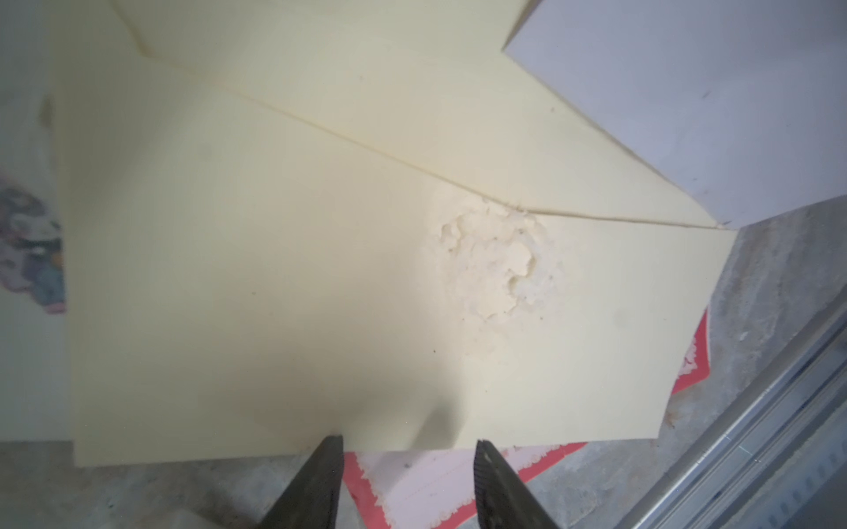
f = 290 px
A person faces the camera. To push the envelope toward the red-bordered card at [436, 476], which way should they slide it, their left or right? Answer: Left.
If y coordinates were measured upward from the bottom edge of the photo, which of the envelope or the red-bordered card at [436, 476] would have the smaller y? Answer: The red-bordered card.
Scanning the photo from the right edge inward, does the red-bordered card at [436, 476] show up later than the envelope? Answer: No.
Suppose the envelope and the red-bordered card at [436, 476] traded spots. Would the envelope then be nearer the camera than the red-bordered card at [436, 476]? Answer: No.
